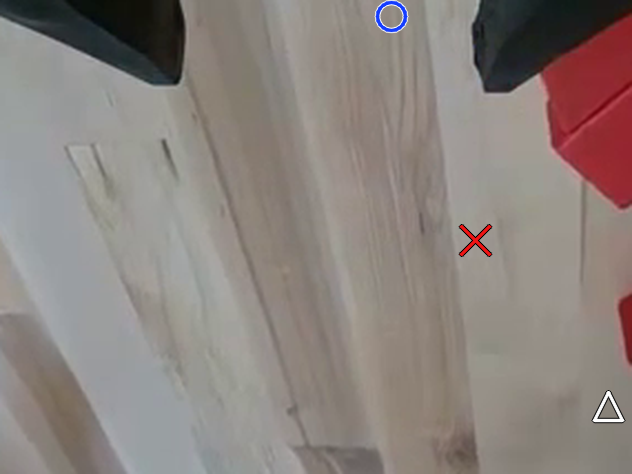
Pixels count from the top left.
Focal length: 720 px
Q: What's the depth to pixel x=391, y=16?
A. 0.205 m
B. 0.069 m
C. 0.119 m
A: A. 0.205 m
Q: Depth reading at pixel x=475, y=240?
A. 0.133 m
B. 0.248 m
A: B. 0.248 m
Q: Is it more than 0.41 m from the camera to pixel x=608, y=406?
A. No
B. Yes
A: A. No
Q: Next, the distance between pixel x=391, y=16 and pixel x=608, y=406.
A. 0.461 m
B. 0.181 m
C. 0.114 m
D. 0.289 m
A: B. 0.181 m
